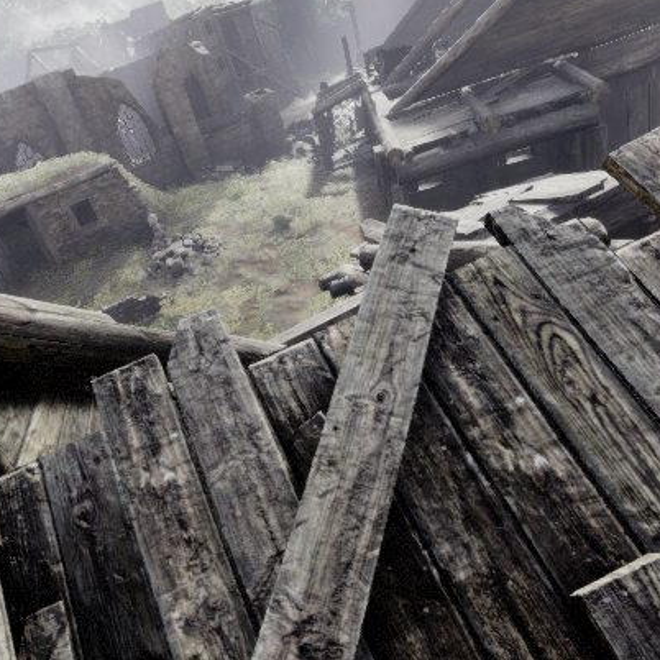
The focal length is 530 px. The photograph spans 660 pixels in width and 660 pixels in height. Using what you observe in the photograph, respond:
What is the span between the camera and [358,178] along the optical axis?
2333 centimetres

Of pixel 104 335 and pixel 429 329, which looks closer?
pixel 429 329

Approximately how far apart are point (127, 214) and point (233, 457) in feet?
64.4

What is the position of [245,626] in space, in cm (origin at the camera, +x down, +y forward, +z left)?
(128, 212, 37)

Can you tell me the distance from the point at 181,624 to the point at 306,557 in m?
0.64

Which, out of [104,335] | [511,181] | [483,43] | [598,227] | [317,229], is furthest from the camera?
[317,229]

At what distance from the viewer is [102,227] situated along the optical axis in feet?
64.2

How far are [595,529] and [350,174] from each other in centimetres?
2339

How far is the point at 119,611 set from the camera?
2.18m

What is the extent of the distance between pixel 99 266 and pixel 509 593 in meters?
19.3

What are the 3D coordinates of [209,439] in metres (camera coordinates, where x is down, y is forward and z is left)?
(0.55, 2.52, 0.61)

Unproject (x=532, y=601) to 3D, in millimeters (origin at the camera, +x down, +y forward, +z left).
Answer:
(1125, 2187, -820)

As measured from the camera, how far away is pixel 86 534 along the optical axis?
7.69 ft

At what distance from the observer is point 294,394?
8.72 feet

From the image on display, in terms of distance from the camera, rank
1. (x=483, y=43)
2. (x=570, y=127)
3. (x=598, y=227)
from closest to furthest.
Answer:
(x=598, y=227), (x=570, y=127), (x=483, y=43)

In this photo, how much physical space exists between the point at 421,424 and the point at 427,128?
1284cm

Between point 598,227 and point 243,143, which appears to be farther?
point 243,143

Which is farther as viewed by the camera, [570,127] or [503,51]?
[503,51]

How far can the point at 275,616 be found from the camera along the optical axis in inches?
79.2

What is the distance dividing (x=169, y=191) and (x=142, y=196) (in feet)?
17.3

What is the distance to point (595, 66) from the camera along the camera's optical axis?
1483 centimetres

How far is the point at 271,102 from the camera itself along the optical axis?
29791 millimetres

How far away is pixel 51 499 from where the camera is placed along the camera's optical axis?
243 cm
